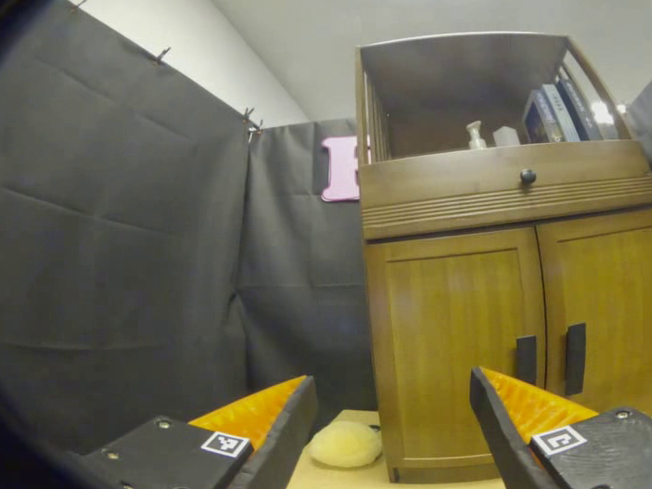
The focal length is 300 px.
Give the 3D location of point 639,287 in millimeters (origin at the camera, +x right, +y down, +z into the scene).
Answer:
(568, 108, 311)

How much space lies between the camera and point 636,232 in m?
0.32

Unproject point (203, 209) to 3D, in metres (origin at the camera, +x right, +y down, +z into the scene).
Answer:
(-0.430, -0.129, 0.964)

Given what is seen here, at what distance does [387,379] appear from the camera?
471 mm

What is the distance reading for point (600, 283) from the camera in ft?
1.16

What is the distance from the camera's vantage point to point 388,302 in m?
0.48

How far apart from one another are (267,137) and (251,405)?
1.34 metres

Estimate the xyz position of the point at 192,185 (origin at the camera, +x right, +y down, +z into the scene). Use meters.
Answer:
(-0.465, -0.216, 0.926)

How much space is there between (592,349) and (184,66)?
193.3 cm

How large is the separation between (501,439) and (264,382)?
1.10 meters

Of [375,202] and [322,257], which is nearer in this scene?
[375,202]

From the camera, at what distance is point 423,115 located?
912 mm

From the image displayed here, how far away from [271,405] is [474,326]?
0.42 m

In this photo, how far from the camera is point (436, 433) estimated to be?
1.410 ft

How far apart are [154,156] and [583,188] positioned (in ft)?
3.62

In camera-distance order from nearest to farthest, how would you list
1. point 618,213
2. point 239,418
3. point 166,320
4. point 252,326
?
point 239,418 → point 618,213 → point 166,320 → point 252,326

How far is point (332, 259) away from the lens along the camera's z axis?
110.1cm

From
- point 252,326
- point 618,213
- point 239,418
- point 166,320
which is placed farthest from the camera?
point 252,326

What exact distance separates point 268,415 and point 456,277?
16.36 inches

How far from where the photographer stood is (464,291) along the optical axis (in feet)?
1.45

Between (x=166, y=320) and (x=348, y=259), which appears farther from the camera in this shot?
(x=348, y=259)

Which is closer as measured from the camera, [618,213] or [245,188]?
[618,213]

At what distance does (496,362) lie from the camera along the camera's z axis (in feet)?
1.34
